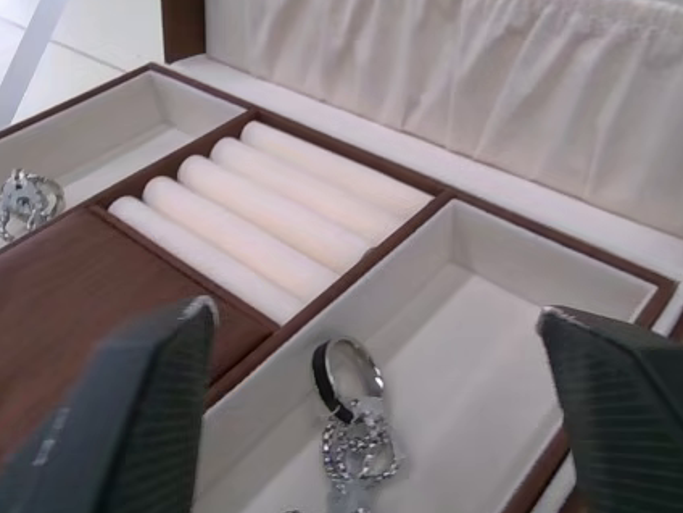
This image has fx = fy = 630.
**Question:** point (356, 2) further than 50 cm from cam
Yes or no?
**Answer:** No.

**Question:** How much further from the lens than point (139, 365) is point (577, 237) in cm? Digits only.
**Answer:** 10.6

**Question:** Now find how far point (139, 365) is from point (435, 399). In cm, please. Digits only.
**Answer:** 10.1

